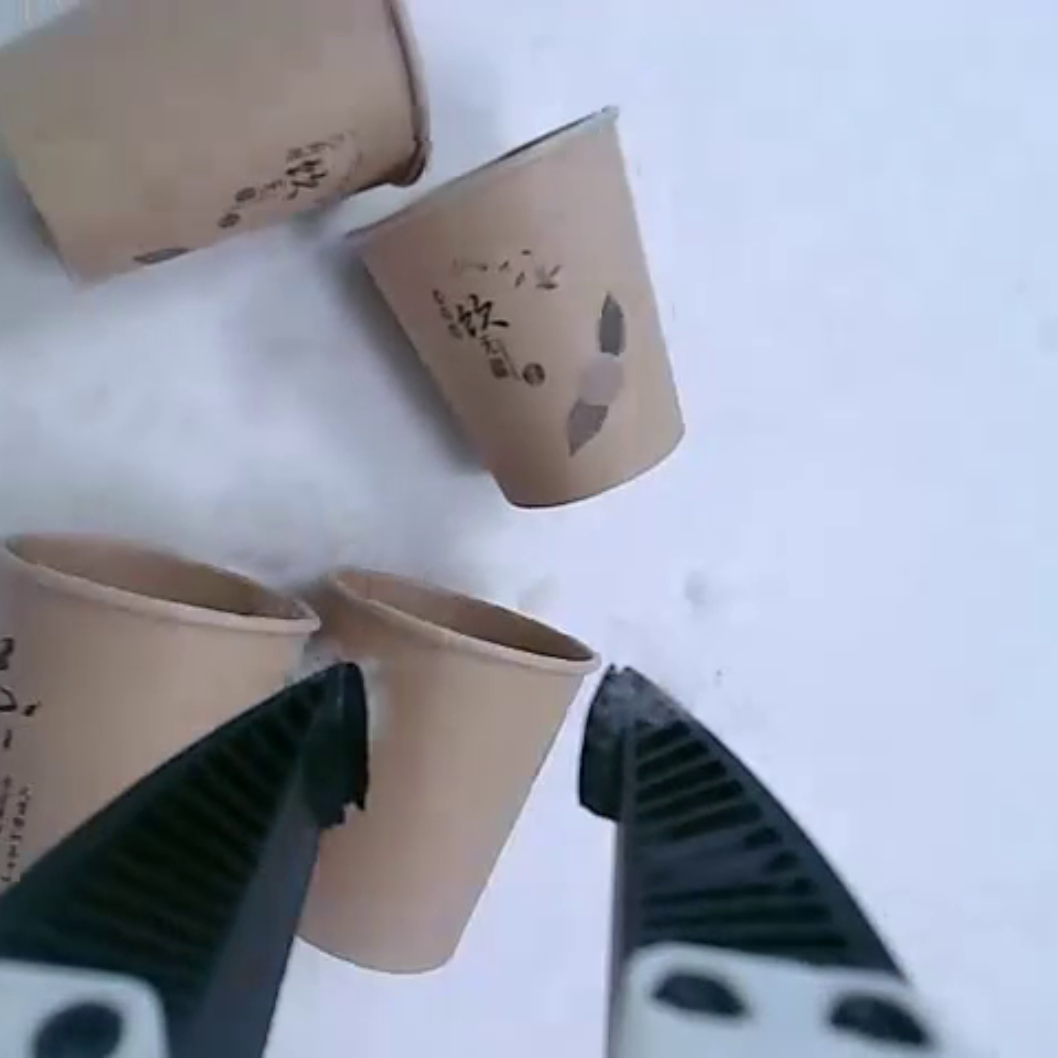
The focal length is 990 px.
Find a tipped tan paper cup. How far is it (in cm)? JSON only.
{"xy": [446, 847], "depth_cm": 23.0}
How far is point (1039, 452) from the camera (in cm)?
36.3
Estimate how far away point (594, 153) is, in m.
0.22
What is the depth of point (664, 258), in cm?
30.9
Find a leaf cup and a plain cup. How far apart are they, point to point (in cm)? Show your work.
Leaf cup: pixel (534, 309), depth ≈ 22.4 cm
Plain cup: pixel (203, 122), depth ≈ 20.4 cm
Gap in the image plane ≈ 7.8 cm
Depth gap = 22.4 - 20.4 = 2.0 cm
Total distance = sqrt(gap in the image plane^2 + depth gap^2) = sqrt(7.8^2 + 2.0^2) = 8.1 cm
